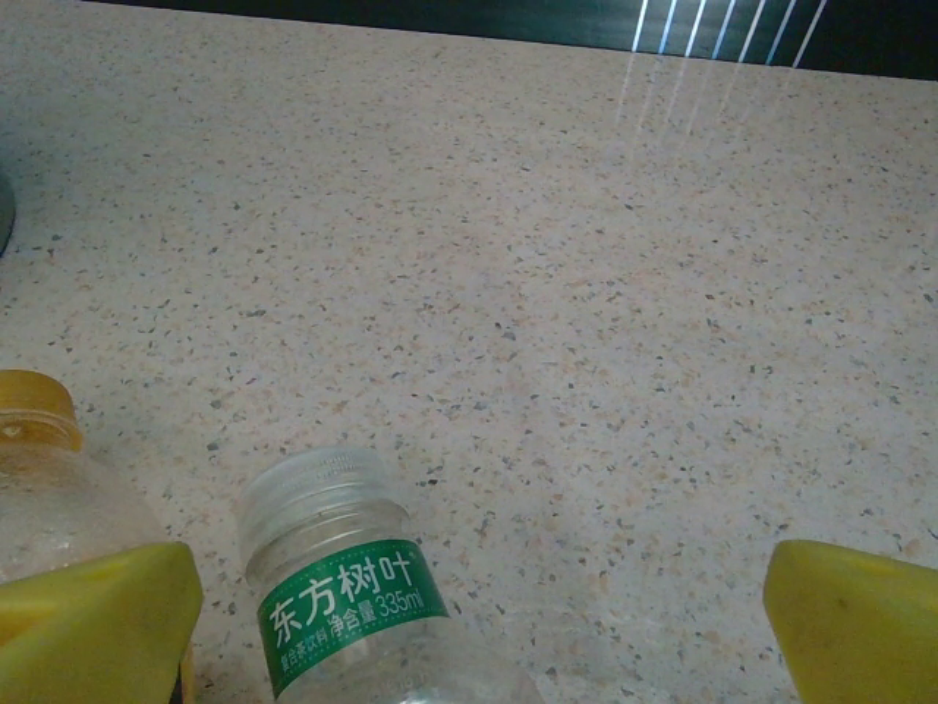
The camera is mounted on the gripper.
required lateral move for the yellow-capped bottle @ <44, 486> = left
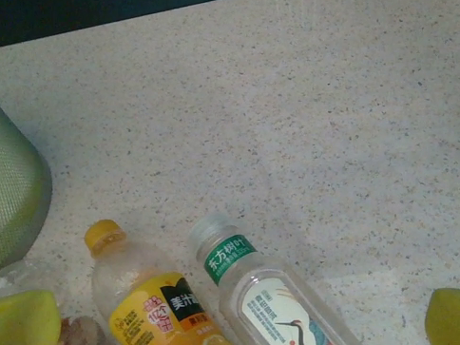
required lateral move for the green-label bottle @ <281, 318> = right
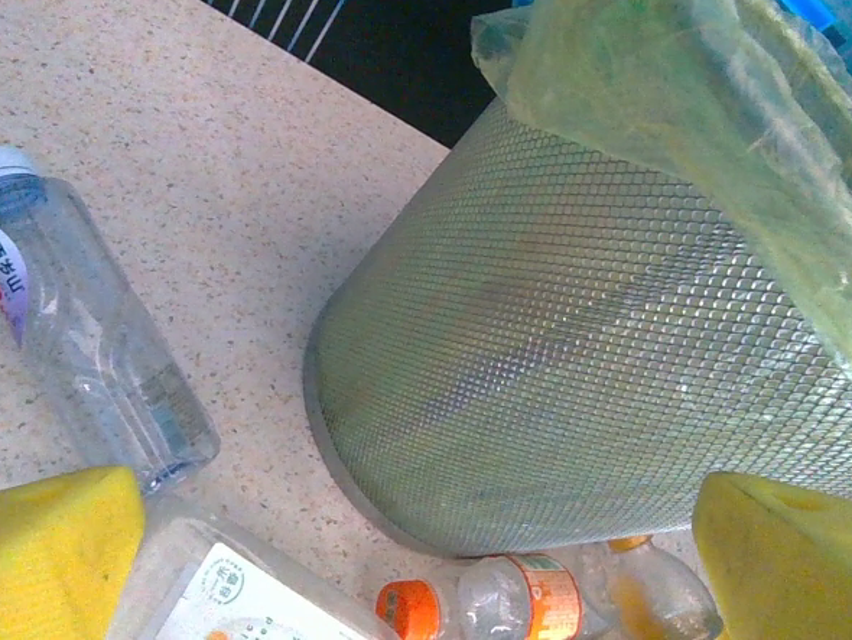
required lateral move for the orange-capped bottle @ <503, 601> = right
